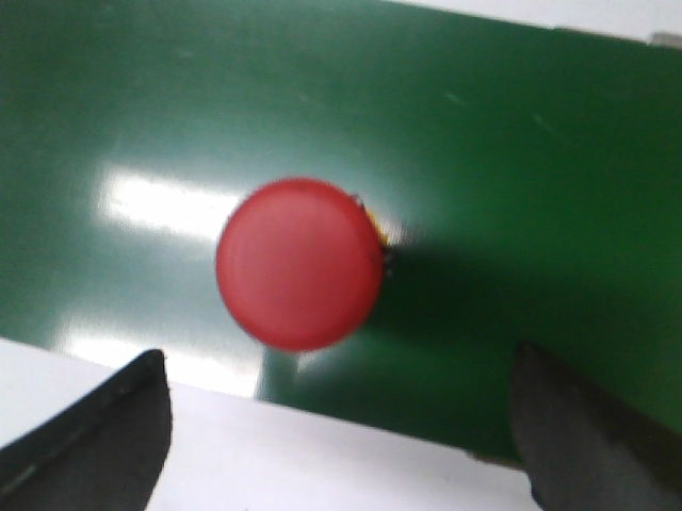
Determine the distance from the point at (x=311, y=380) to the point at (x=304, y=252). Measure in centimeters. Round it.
Approximately 11cm
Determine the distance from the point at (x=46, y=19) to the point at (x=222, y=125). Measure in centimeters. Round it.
Approximately 8cm
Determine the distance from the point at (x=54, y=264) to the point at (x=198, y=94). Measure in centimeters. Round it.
Approximately 8cm
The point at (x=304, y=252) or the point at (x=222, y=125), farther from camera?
The point at (x=222, y=125)
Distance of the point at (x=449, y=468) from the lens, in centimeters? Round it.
Approximately 25cm
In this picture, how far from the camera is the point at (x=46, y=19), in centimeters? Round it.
Approximately 20cm
